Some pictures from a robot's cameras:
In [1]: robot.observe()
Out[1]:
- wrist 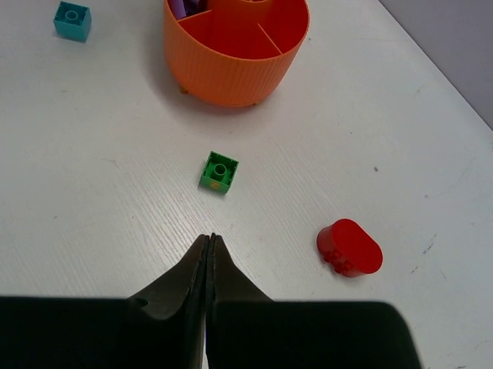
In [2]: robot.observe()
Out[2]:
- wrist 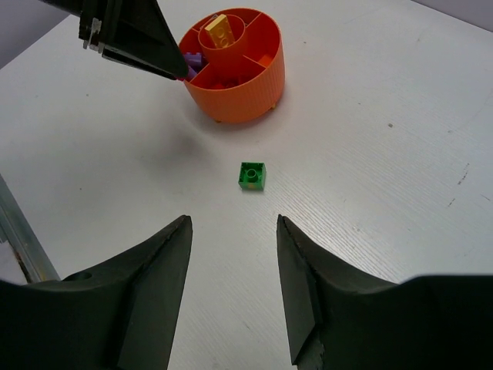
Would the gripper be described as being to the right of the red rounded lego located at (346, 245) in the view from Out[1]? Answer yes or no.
No

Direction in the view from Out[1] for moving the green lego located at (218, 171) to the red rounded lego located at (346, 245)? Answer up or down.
down

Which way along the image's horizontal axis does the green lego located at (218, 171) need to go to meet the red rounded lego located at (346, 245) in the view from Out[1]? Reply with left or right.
right

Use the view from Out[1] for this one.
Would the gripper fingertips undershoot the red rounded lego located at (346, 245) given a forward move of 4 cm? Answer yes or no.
Yes

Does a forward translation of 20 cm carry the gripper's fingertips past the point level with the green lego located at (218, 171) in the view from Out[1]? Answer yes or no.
Yes

